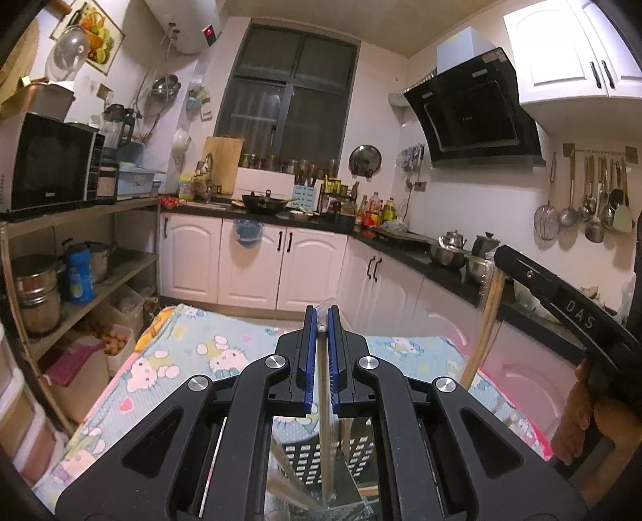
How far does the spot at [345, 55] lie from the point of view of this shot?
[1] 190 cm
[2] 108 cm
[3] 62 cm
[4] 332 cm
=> [1] 190 cm
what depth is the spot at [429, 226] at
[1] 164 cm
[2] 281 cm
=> [1] 164 cm
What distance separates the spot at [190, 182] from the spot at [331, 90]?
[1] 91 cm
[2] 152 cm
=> [2] 152 cm
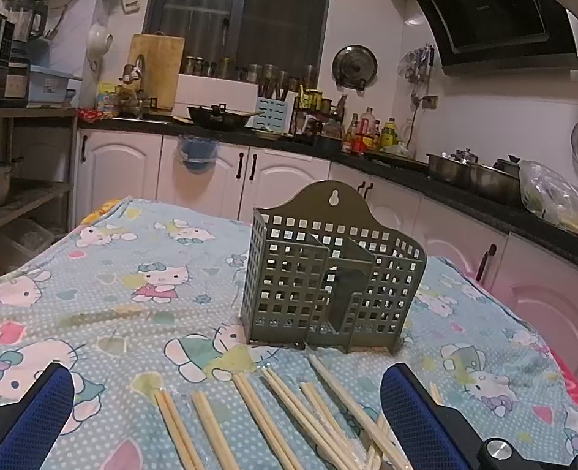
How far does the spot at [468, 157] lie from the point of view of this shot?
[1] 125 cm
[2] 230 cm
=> [1] 125 cm
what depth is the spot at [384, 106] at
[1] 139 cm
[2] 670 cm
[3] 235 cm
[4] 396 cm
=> [3] 235 cm
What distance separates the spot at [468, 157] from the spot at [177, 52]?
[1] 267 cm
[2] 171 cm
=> [2] 171 cm
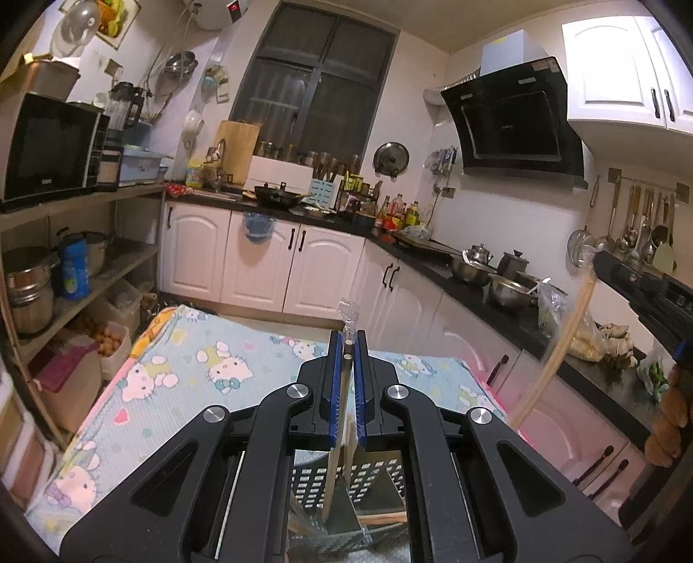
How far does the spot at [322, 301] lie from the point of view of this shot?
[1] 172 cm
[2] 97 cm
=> [1] 172 cm
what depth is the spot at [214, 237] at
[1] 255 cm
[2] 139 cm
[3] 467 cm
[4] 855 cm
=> [2] 139 cm
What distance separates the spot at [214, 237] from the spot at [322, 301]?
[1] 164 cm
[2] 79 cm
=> [2] 79 cm
